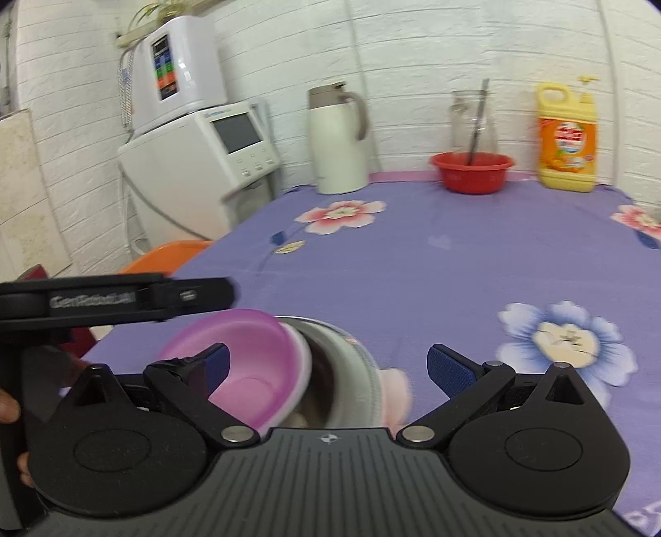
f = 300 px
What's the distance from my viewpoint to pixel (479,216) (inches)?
17.9

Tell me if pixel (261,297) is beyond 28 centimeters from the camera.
Yes.

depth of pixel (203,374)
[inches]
3.7

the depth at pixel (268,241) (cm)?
51.3

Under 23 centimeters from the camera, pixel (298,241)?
No.

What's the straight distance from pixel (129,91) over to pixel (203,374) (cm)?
93.6

